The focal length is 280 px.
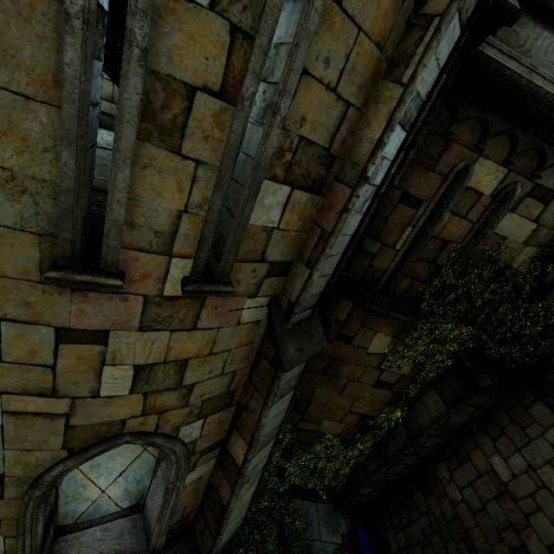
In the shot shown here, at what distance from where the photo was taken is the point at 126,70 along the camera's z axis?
1690 millimetres

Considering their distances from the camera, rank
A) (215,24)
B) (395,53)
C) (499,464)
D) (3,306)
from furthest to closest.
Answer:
(499,464) → (395,53) → (3,306) → (215,24)

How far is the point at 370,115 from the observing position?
2.71m

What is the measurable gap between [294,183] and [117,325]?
219 cm

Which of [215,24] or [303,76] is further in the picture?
[303,76]

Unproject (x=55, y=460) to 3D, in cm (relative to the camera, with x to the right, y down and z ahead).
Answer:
(-255, 211, 319)

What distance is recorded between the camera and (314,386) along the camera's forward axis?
6191 mm

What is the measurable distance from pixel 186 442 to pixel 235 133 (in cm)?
424

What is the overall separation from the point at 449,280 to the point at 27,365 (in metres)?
6.05

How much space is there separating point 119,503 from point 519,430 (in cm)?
808

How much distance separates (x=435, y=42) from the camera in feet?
7.64

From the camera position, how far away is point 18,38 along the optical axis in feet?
5.00

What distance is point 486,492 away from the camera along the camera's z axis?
5.11m

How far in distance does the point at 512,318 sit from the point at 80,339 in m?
7.37

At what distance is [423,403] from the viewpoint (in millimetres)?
6137

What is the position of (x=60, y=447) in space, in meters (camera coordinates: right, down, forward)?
(-2.44, 1.92, 3.12)

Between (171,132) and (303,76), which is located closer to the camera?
(171,132)

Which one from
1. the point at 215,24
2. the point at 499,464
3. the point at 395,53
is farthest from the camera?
the point at 499,464

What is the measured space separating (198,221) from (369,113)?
6.44 ft

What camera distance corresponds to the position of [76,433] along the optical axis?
311 cm

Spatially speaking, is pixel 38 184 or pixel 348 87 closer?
pixel 38 184

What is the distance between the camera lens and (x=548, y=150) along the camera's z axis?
4.21m

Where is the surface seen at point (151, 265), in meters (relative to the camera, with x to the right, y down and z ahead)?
(-1.11, -0.10, 2.45)
